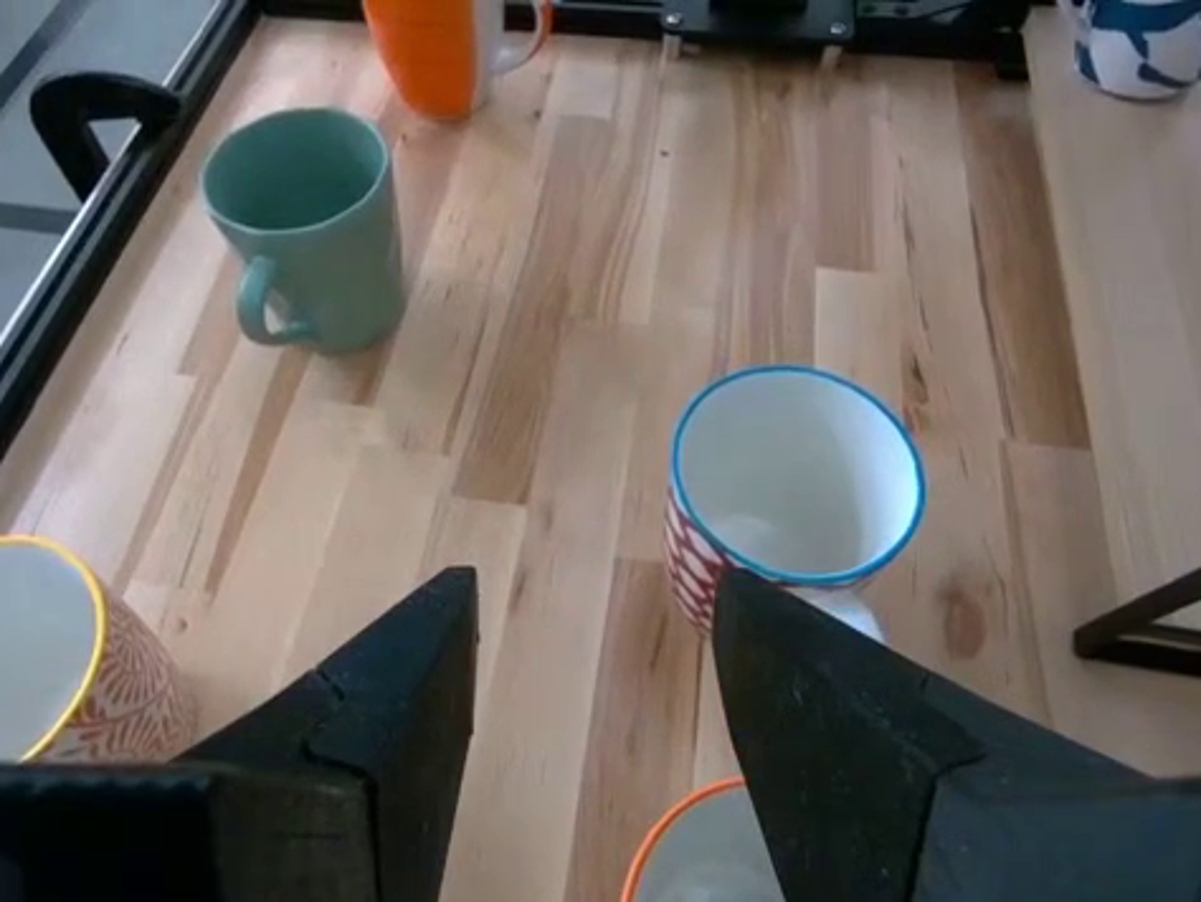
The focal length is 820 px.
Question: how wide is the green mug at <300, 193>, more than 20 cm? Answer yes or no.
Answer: no

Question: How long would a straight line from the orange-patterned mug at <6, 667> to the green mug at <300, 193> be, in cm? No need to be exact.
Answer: About 27 cm, straight-line.

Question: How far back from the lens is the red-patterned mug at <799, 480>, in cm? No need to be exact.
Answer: I'd estimate 32 cm.

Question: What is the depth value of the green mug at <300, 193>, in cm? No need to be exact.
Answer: Approximately 43 cm.

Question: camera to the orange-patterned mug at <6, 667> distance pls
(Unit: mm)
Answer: Around 265 mm.

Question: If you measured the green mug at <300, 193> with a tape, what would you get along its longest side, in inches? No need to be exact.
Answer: About 5 in, I think.

